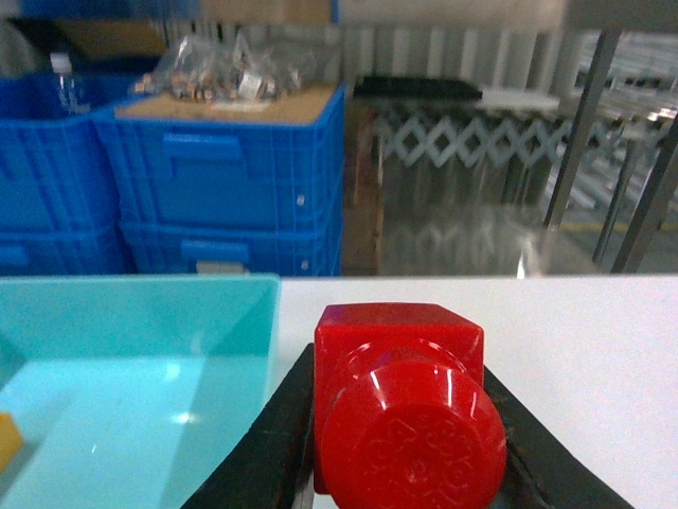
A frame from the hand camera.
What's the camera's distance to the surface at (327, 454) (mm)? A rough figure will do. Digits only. 65
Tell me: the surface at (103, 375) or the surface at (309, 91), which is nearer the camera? surface at (103, 375)
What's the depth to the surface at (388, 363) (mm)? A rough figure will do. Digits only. 68
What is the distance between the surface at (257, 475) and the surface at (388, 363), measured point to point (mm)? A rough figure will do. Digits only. 25
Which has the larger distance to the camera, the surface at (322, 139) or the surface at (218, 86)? surface at (218, 86)
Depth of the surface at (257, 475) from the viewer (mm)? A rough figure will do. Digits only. 62
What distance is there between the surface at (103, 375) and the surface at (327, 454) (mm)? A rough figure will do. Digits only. 454
